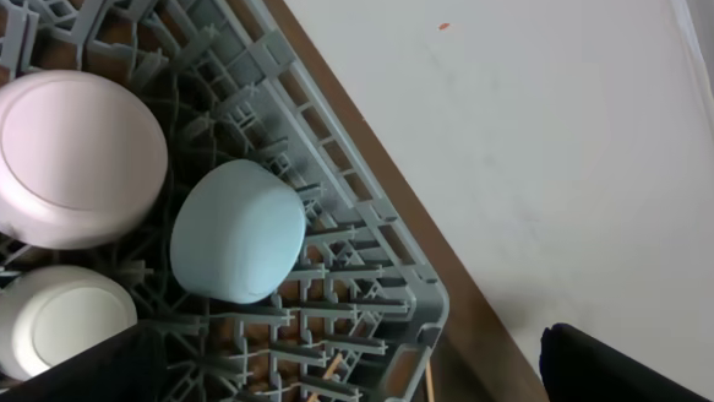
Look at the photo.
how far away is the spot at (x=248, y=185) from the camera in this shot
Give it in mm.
305 mm.
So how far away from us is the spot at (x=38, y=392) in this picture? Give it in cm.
6.2 cm.
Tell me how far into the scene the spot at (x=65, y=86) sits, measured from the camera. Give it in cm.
23.6 cm.
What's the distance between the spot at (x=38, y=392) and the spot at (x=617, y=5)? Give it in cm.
46.4 cm.
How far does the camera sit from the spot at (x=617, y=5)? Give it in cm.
36.2 cm.
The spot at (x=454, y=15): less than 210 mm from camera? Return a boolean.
False
